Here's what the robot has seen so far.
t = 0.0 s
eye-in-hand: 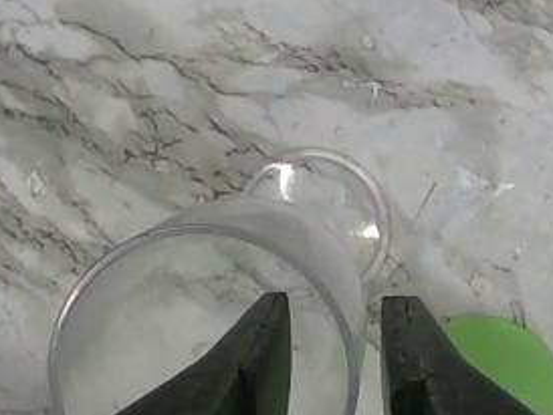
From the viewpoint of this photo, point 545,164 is 329 mm away.
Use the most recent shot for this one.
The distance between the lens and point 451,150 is 333 mm.
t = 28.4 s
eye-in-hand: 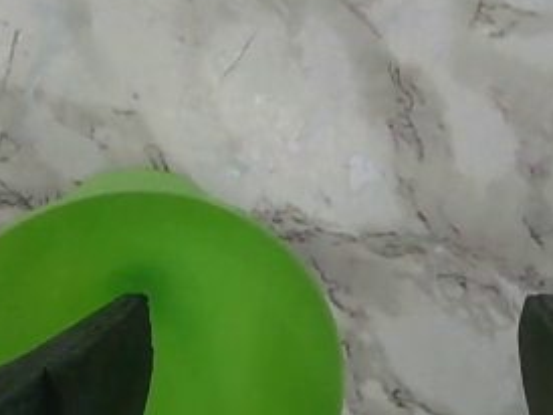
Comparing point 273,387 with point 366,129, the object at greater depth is point 366,129.
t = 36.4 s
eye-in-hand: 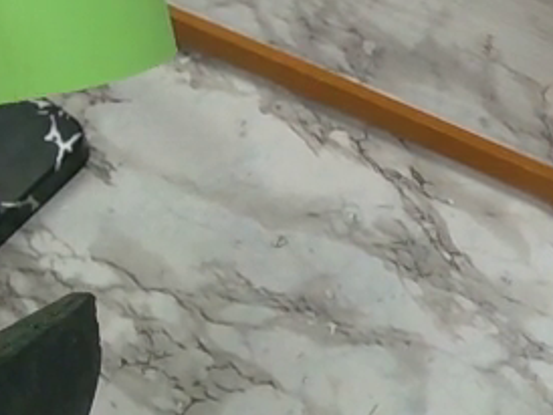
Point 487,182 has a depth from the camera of 473 mm.
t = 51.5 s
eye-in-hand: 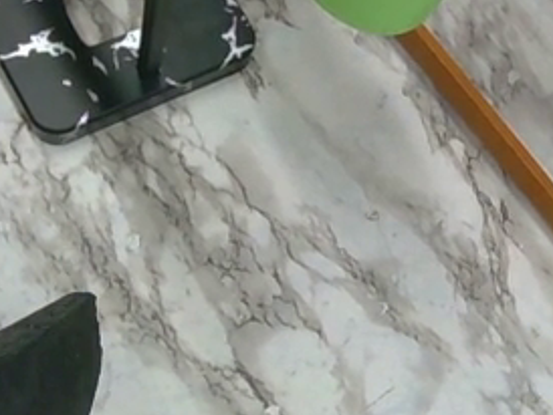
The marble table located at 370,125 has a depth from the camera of 510 mm.
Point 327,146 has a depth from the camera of 499 mm.
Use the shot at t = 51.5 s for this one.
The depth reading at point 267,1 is 515 mm.
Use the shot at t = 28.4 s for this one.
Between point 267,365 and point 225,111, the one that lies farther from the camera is point 225,111.
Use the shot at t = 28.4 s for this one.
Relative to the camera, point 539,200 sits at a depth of 344 mm.
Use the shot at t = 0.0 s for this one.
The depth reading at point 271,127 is 343 mm.
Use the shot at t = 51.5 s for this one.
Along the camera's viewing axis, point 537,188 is 503 mm out.
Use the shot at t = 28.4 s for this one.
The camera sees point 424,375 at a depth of 344 mm.
